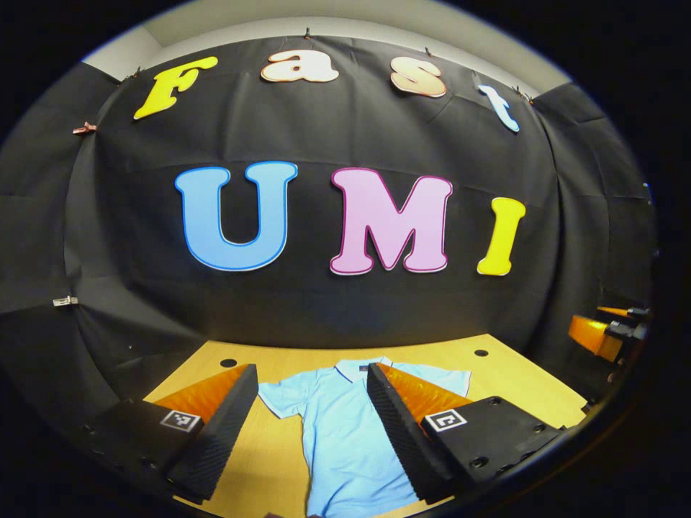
### For this image, determine the depth of the point at (497, 355). (Unit: meters) Tell me briefly.
The point at (497, 355) has a depth from the camera of 0.620 m.

### From the camera's point of view, is the point at (401, 147) more than 0.3 m away?
Yes

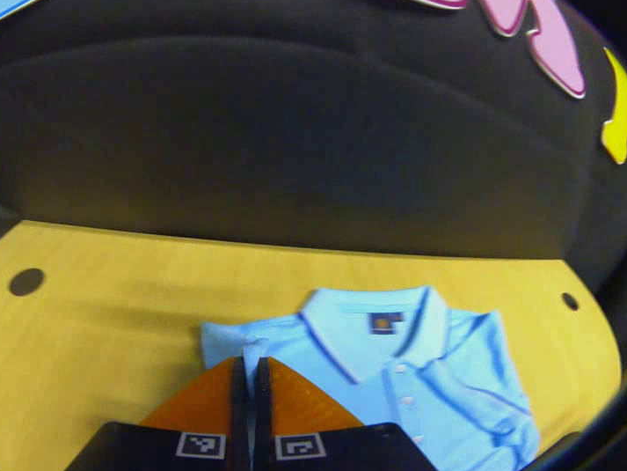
### For this image, determine the depth of the point at (346, 338). (Unit: meters) Tell me briefly.
The point at (346, 338) has a depth from the camera of 0.241 m.

### From the camera's point of view, is the point at (406, 107) more than 0.47 m away?
No

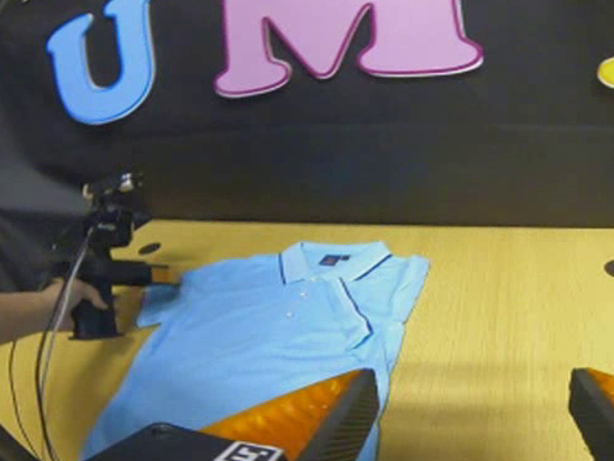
### For this image, determine the depth of the point at (604, 182). (Unit: meters) Tell me briefly.
The point at (604, 182) has a depth from the camera of 0.421 m.

### From the camera's point of view, is the point at (321, 320) more than 0.4 m away?
Yes

